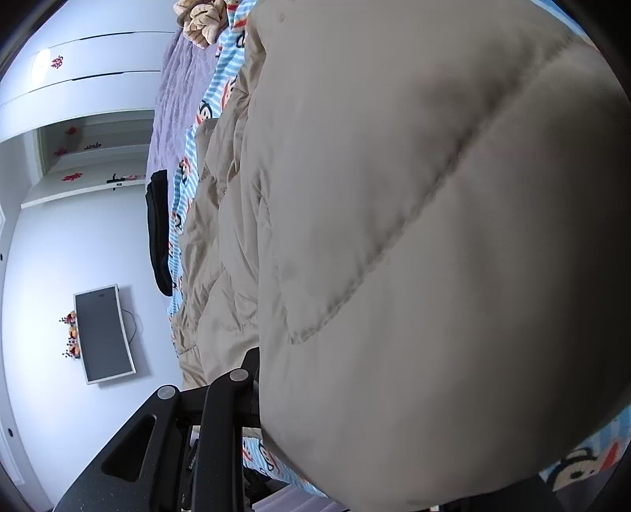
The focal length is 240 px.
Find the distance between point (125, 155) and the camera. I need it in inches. Approximately 85.5 in.
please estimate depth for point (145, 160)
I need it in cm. Approximately 220.9 cm.
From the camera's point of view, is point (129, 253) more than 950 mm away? Yes.
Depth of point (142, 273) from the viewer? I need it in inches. Approximately 67.5 in.
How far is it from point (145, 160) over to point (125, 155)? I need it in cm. Approximately 40.5 cm.
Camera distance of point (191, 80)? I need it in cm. Approximately 49.4 cm.
